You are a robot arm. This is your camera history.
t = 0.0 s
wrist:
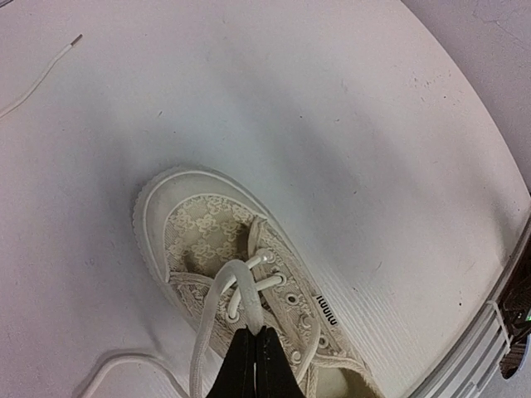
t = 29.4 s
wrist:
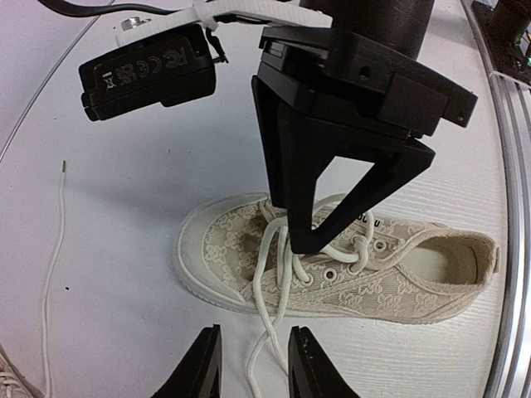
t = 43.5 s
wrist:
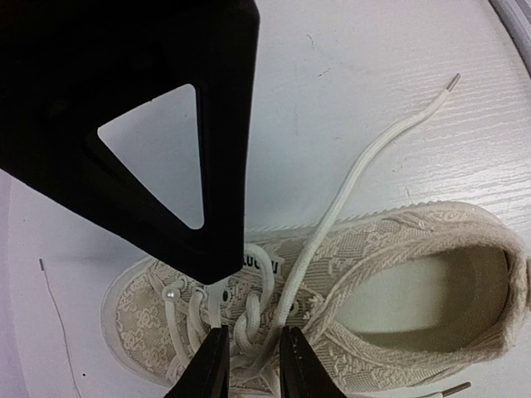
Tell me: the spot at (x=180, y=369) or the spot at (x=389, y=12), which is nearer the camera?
the spot at (x=180, y=369)
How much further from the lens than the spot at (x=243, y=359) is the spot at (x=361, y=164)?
5.4cm
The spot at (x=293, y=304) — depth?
9.5cm
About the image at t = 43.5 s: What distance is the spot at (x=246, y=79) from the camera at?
5.7cm
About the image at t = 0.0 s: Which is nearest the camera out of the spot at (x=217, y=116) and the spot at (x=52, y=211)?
the spot at (x=52, y=211)
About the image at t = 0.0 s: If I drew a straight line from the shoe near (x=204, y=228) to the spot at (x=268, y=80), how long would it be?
17.4cm
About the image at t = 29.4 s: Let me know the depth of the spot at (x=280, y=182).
16.1cm
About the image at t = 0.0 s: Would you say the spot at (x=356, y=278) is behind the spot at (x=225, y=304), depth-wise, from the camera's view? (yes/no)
yes
